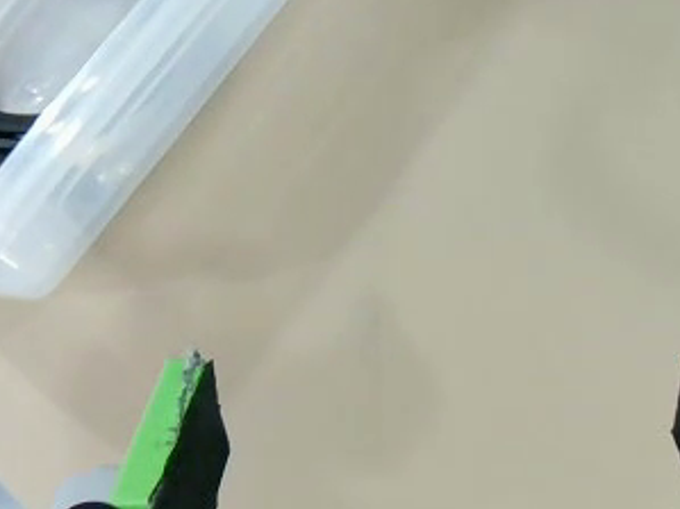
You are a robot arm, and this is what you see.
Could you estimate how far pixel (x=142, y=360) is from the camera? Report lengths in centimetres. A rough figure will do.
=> 40 centimetres
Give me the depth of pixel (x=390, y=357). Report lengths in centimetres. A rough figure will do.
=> 38 centimetres
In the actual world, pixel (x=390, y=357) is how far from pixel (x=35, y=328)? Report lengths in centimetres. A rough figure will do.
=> 19 centimetres
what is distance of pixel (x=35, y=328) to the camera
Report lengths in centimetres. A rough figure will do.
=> 41 centimetres
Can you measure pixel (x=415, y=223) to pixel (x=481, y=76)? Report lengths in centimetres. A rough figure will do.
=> 9 centimetres
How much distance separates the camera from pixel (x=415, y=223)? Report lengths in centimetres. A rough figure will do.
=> 39 centimetres
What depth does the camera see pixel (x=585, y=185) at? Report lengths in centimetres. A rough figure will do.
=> 38 centimetres
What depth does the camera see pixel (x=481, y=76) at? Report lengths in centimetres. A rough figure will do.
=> 41 centimetres
